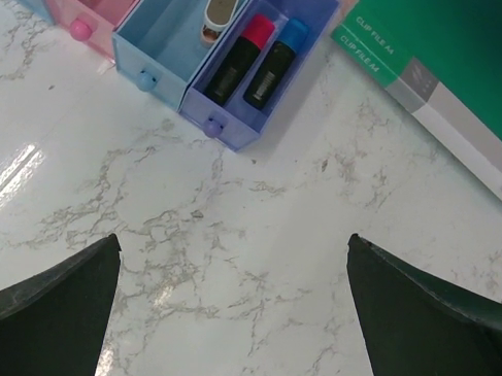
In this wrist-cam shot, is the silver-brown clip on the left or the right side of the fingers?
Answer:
Left.
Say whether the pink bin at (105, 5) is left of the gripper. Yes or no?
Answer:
Yes.
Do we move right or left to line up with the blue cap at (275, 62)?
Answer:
Right.
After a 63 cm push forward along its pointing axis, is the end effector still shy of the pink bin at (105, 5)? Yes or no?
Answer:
No.
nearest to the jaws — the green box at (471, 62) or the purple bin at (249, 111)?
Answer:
The purple bin.
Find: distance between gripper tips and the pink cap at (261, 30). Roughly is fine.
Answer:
33 cm.
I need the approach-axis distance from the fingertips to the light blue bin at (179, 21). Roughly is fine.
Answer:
33 cm.
